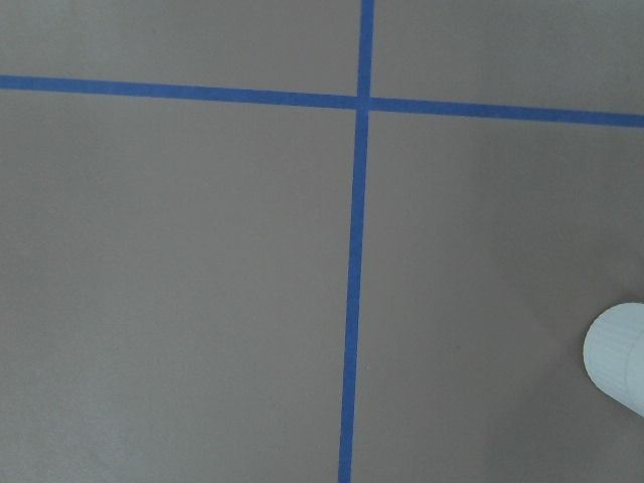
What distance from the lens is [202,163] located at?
349 millimetres

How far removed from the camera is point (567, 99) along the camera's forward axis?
357mm

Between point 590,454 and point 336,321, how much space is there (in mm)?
228

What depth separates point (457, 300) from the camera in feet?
1.181

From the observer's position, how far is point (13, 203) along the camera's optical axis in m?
0.344

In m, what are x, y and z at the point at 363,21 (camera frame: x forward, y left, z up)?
(0.349, -0.031, 0.166)

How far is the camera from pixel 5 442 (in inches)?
13.80

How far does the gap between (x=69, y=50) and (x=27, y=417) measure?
275mm

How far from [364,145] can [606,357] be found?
233mm

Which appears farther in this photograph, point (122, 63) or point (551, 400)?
point (551, 400)

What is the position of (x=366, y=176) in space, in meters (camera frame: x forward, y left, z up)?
(0.354, -0.033, 0.051)

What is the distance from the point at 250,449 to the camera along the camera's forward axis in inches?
14.09

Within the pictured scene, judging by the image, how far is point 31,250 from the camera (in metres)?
0.346

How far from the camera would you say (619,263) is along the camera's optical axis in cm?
36.4

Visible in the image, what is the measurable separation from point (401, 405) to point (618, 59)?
313mm

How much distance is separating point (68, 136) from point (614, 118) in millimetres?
412

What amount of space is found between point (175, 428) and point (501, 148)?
327mm

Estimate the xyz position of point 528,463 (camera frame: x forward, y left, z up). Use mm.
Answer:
(367, -162, -172)

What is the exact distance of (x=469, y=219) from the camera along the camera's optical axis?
0.358 meters
